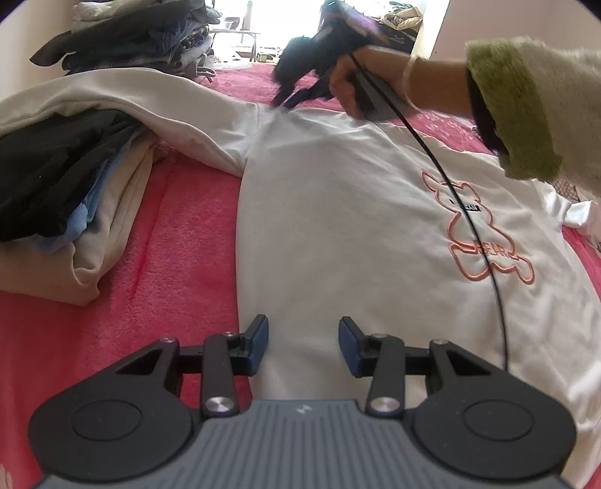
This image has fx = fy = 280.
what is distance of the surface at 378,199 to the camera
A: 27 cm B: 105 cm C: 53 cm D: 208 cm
A
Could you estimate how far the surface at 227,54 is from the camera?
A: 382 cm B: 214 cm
B
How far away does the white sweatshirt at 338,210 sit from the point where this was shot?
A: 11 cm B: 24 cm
B
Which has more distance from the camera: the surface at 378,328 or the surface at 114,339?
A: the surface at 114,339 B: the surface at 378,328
B
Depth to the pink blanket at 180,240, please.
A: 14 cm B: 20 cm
B
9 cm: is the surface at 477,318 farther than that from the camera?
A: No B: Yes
B
